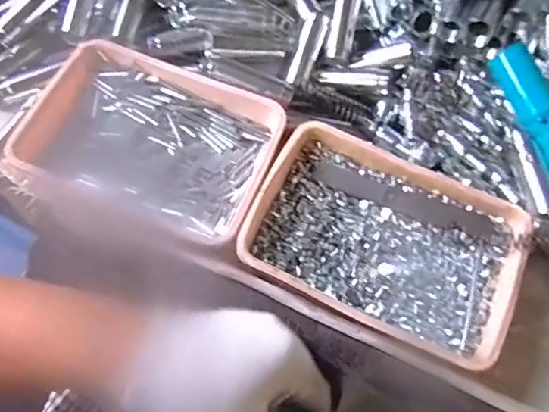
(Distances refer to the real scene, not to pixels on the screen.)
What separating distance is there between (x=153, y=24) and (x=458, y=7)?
28.7 centimetres

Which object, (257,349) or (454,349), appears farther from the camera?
(454,349)

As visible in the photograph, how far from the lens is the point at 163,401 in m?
0.258

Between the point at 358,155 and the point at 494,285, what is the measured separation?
0.147m

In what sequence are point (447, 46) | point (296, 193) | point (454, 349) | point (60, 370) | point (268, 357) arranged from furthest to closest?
point (447, 46) → point (296, 193) → point (454, 349) → point (60, 370) → point (268, 357)

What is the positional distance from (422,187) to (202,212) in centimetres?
18.4

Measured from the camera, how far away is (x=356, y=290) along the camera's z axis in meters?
0.387

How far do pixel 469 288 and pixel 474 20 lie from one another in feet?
0.740

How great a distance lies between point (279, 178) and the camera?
15.89 inches

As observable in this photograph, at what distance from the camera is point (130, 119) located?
1.439 feet

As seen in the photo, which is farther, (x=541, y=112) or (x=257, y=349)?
(x=541, y=112)

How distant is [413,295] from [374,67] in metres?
0.210

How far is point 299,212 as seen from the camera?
1.339 ft

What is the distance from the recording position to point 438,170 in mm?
424

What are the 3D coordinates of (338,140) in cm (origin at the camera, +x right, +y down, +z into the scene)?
(5.4, -5.5, 42.4)

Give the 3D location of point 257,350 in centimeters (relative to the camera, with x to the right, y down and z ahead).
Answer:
(-0.9, 7.6, 26.3)

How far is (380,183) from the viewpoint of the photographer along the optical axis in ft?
1.367

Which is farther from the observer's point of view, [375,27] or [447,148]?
[375,27]

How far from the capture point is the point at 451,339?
1.222 feet

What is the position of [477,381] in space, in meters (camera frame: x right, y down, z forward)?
(0.152, 0.132, 0.380)

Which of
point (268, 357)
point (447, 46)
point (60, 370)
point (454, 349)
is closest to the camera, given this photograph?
point (268, 357)

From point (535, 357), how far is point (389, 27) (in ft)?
1.018

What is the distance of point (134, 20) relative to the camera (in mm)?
466
